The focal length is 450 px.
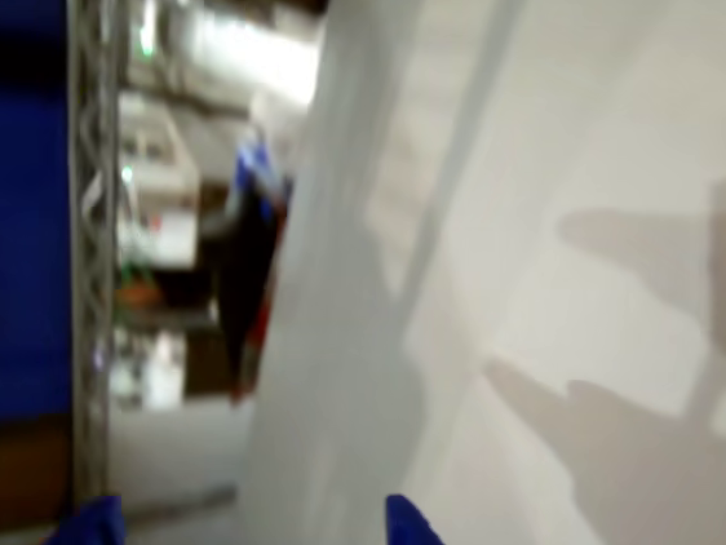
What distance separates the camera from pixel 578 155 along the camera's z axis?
192 millimetres

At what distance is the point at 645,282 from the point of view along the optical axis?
0.556ft

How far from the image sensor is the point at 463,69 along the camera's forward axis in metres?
0.26

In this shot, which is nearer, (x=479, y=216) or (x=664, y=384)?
(x=664, y=384)

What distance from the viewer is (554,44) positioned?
0.20 m

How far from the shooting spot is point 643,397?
0.563ft

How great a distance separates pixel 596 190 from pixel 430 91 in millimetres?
138

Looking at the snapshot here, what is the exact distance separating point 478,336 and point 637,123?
131 millimetres

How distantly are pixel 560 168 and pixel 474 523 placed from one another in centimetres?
20.4

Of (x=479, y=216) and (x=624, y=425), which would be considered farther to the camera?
(x=479, y=216)

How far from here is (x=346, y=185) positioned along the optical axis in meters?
0.40

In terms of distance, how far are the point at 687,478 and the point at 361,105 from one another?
0.32 metres

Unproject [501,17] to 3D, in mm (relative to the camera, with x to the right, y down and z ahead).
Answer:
(70, -130, 228)

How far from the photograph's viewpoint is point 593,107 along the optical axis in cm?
18.5

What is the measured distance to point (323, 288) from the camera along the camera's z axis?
18.07 inches

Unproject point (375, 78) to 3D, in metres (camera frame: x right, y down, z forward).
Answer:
(0.009, -0.149, 0.346)

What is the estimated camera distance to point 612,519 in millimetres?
184

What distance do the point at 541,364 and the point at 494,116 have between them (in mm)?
129

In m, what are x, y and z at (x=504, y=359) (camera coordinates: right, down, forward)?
(0.075, 0.046, 0.237)

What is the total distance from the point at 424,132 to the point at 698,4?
161 millimetres

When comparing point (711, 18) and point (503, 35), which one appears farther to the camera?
point (503, 35)
